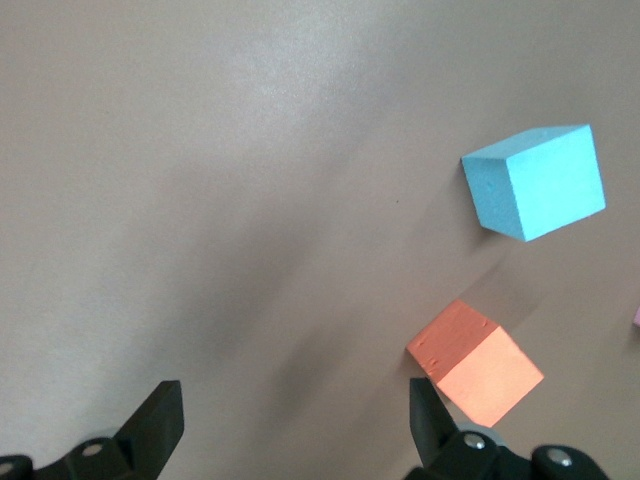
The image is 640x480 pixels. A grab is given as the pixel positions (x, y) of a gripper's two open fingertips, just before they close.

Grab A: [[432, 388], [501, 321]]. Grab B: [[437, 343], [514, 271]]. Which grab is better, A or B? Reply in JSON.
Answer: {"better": "A", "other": "finger_hits_object"}

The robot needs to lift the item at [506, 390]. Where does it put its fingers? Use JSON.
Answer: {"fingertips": [[431, 395], [509, 324]]}

